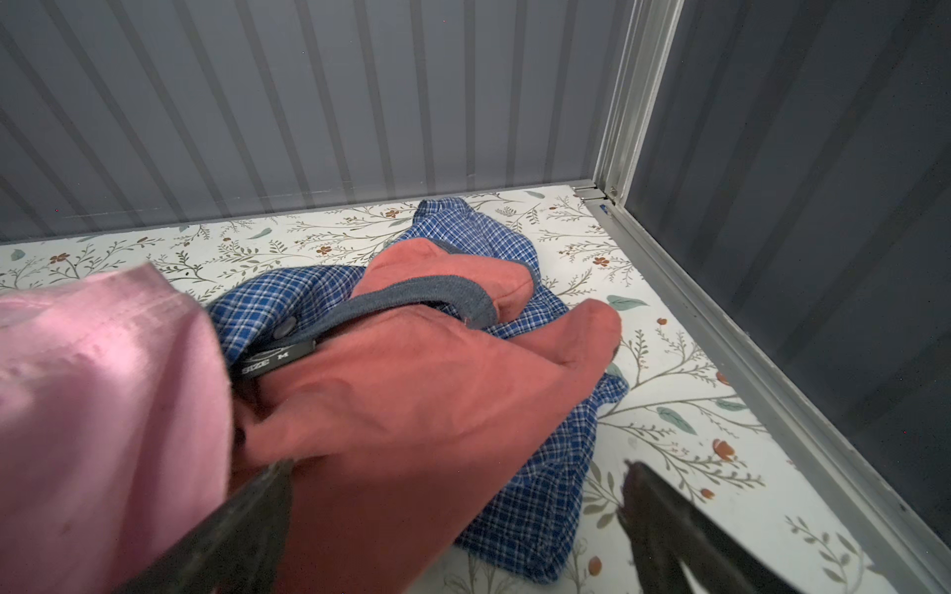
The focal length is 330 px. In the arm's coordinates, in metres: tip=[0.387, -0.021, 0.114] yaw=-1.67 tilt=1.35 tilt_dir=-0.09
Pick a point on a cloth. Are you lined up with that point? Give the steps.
Cloth: at (417, 407)
Spot straight below the gripper: (460, 578)
Error right in the image ≈ -0.017 m
Error up in the image ≈ 0.042 m
Image right, in the arm's axes = (cos(yaw), sin(yaw)) = (cos(-1.67), sin(-1.67)) = (-0.099, -0.995)
Image up, in the arm's axes = (-sin(yaw), cos(yaw)) = (0.995, -0.099)
Move = error right · image right + error up · image up = -0.017 · (-0.099, -0.995) + 0.042 · (0.995, -0.099) = (0.043, 0.013) m
New position = tip + move = (0.387, -0.021) + (0.043, 0.013) = (0.430, -0.008) m
Distance to move = √(0.043² + 0.013²) = 0.045 m
Lined up (within 0.02 m)? 0.045 ≥ 0.02, so no
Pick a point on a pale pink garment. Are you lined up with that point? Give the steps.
Pale pink garment: at (117, 434)
Spot straight below the gripper: (460, 578)
Error right in the image ≈ -0.092 m
Error up in the image ≈ 0.006 m
Image right, in the arm's axes = (cos(yaw), sin(yaw)) = (cos(-1.67), sin(-1.67)) = (-0.099, -0.995)
Image up, in the arm's axes = (-sin(yaw), cos(yaw)) = (0.995, -0.099)
Move = error right · image right + error up · image up = -0.092 · (-0.099, -0.995) + 0.006 · (0.995, -0.099) = (0.015, 0.091) m
New position = tip + move = (0.387, -0.021) + (0.015, 0.091) = (0.402, 0.070) m
Distance to move = √(0.015² + 0.091²) = 0.092 m
Lined up (within 0.02 m)? 0.092 ≥ 0.02, so no
